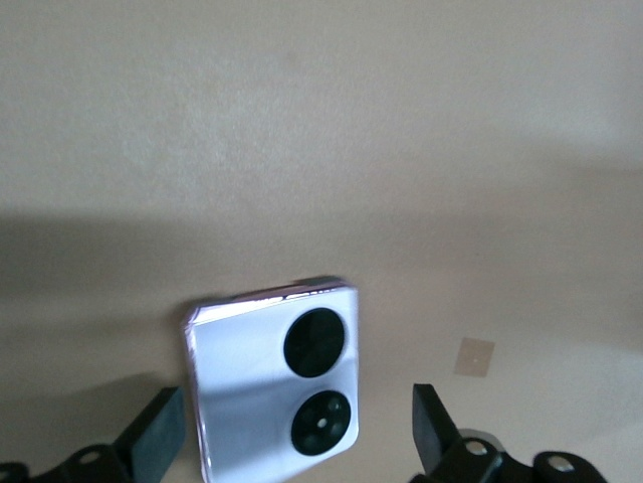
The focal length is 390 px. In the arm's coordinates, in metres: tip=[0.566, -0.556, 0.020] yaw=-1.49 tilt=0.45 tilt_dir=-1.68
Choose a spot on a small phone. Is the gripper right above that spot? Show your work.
Small phone: pixel (273, 351)
Where the gripper would land: (284, 373)
Error right in the picture ≈ -0.005 m
Error up in the picture ≈ 0.011 m
Picture right, in the arm's axes = (cos(yaw), sin(yaw)) = (cos(-1.49), sin(-1.49)) = (0.081, -0.997)
Picture up, in the arm's axes = (-sin(yaw), cos(yaw)) = (0.997, 0.081)
Move = error right · picture right + error up · picture up = -0.005 · (0.081, -0.997) + 0.011 · (0.997, 0.081) = (0.011, 0.006) m
Target = tip + move = (0.566, -0.556) + (0.011, 0.006) = (0.577, -0.550) m
Length of the move = √(0.011² + 0.006²) = 0.013 m
Lined up (within 0.02 m)? 0.013 < 0.02, so yes
